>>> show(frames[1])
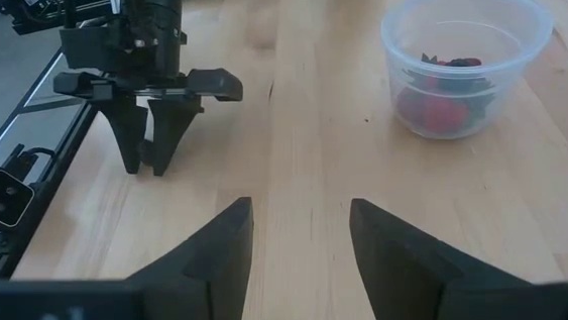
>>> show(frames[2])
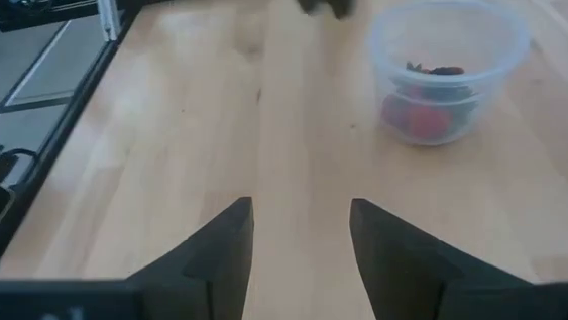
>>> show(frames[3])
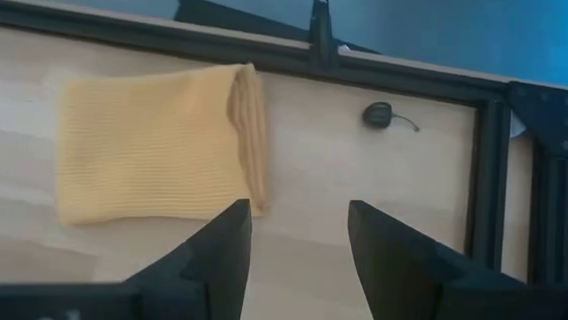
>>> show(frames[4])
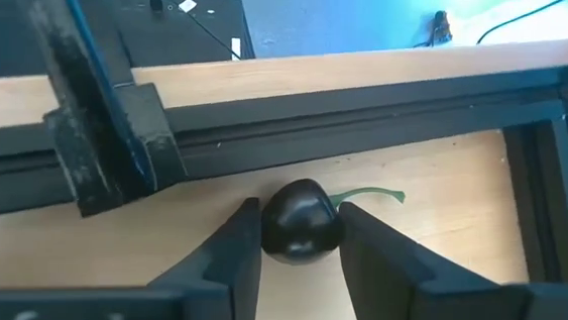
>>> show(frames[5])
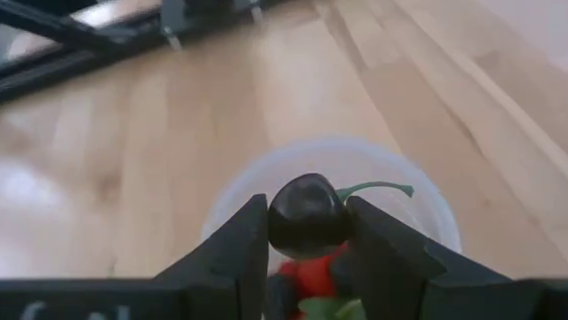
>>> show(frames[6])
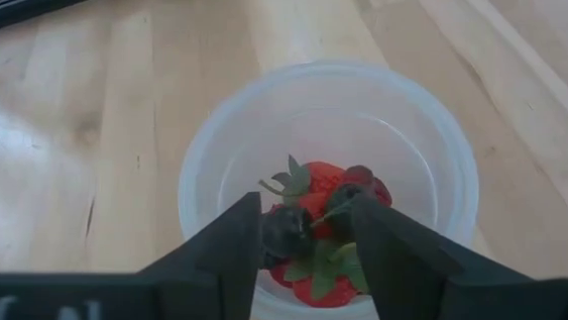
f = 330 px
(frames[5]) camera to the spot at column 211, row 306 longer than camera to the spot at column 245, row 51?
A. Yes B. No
B. No
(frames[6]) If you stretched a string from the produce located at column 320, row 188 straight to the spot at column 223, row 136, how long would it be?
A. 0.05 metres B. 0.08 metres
A. 0.05 metres
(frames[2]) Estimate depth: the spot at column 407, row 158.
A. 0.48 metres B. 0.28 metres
B. 0.28 metres
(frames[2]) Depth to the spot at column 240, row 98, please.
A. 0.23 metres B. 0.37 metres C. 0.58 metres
B. 0.37 metres
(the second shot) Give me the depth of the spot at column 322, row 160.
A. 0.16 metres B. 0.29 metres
B. 0.29 metres
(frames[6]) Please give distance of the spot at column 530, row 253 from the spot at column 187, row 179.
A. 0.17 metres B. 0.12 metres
A. 0.17 metres
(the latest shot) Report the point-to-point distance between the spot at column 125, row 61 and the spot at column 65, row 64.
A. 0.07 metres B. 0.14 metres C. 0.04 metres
A. 0.07 metres
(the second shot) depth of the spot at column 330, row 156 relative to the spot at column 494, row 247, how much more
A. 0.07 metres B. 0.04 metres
A. 0.07 metres
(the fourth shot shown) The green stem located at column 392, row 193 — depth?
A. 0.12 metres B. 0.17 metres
A. 0.12 metres
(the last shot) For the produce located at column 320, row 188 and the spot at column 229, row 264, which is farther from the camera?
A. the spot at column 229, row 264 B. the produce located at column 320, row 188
B. the produce located at column 320, row 188
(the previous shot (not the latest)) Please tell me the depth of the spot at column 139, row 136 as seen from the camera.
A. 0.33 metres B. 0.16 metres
A. 0.33 metres
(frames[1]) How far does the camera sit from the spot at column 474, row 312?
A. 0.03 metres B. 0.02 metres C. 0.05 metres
C. 0.05 metres
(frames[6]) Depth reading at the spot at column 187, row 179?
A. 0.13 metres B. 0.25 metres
A. 0.13 metres
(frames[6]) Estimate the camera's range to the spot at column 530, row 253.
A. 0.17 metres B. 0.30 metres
A. 0.17 metres
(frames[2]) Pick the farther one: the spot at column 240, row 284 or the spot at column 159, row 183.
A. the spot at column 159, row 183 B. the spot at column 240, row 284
A. the spot at column 159, row 183
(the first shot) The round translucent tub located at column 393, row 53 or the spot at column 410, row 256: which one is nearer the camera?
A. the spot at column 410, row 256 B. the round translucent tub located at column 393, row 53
A. the spot at column 410, row 256
